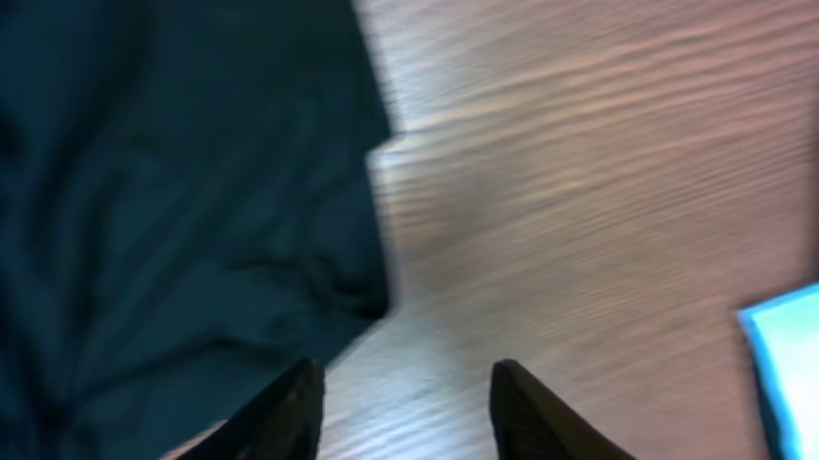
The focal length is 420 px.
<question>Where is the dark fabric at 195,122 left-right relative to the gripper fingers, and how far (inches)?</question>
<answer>left 4.8</answer>
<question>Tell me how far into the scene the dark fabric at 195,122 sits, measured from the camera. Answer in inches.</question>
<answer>9.3</answer>
